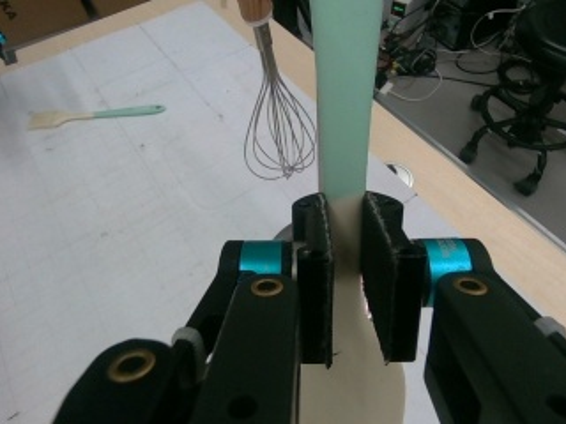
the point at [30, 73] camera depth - 0.672 m.
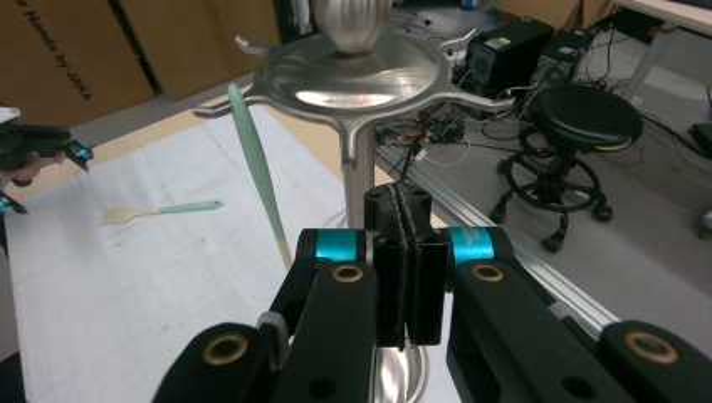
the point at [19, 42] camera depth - 1.539 m.
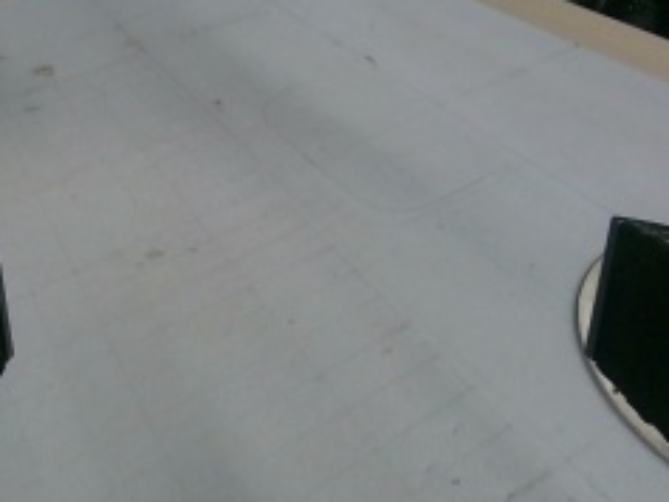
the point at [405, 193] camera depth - 0.349 m.
